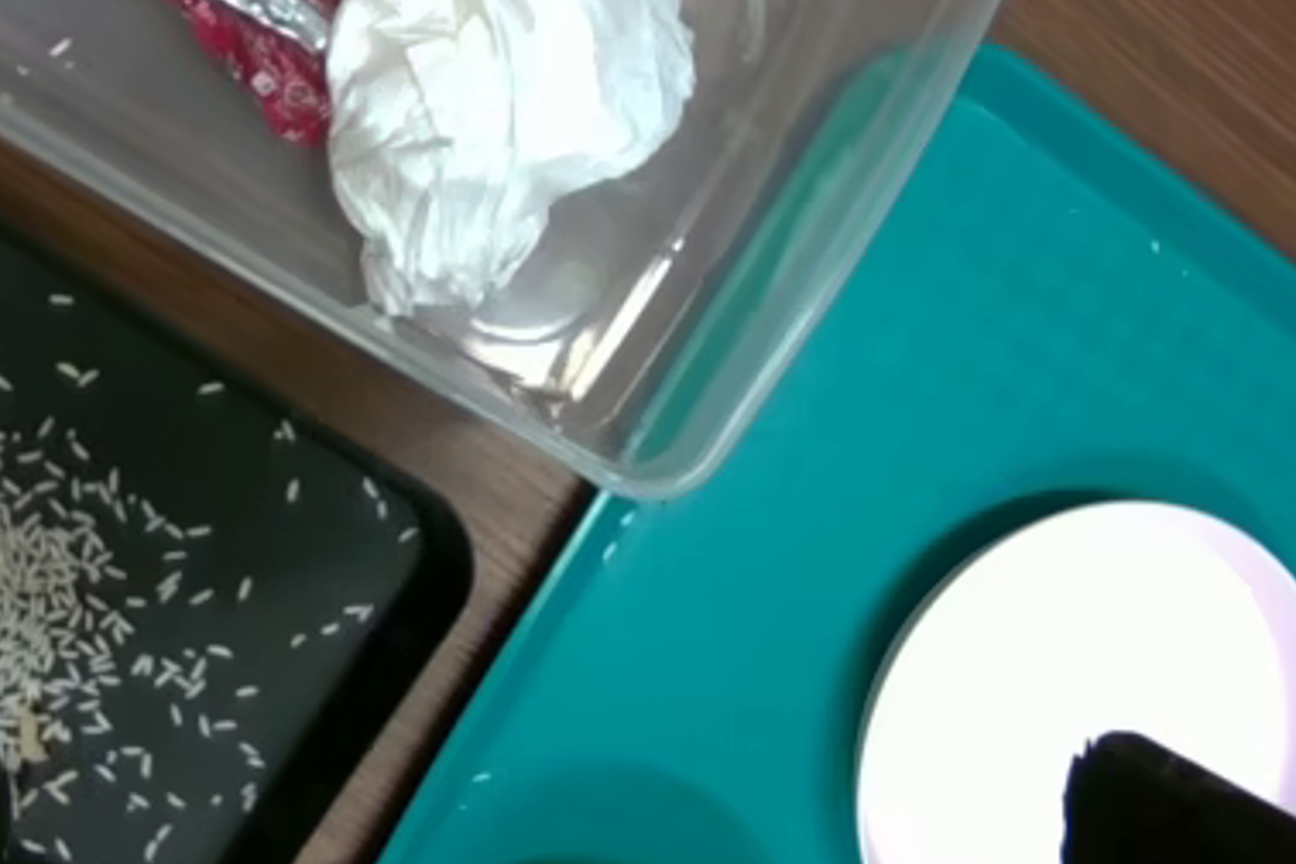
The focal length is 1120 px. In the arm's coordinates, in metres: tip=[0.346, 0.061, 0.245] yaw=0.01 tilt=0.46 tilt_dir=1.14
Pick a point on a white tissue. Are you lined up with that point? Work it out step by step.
White tissue: pixel (512, 39)
Where the gripper would land: (371, 456)
Error right in the picture ~ 0.034 m
Error up in the picture ~ 0.115 m
Picture right, in the arm's axes = (cos(yaw), sin(yaw)) = (cos(0.01), sin(0.01)) = (1.000, 0.010)
Picture up, in the arm's axes = (-sin(yaw), cos(yaw)) = (-0.010, 1.000)
Move = error right * picture right + error up * picture up = 0.034 * (1.000, 0.010) + 0.115 * (-0.010, 1.000) = (0.033, 0.115) m
New position = tip + move = (0.346, 0.061) + (0.033, 0.115) = (0.379, 0.176) m
Length of the move = sqrt(0.033**2 + 0.115**2) = 0.120 m
Lined up (within 0.02 m)? 0.120 >= 0.02, so no
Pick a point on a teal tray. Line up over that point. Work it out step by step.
Teal tray: pixel (1074, 351)
Where the gripper would land: (371, 456)
Error right in the picture ~ 0.241 m
Error up in the picture ~ 0.034 m
Picture right, in the arm's axes = (cos(yaw), sin(yaw)) = (cos(0.01), sin(0.01)) = (1.000, 0.010)
Picture up, in the arm's axes = (-sin(yaw), cos(yaw)) = (-0.010, 1.000)
Move = error right * picture right + error up * picture up = 0.241 * (1.000, 0.010) + 0.034 * (-0.010, 1.000) = (0.241, 0.036) m
New position = tip + move = (0.346, 0.061) + (0.241, 0.036) = (0.587, 0.097) m
Length of the move = sqrt(0.241**2 + 0.036**2) = 0.244 m
Lined up before the move (within 0.02 m)? 0.244 >= 0.02, so no
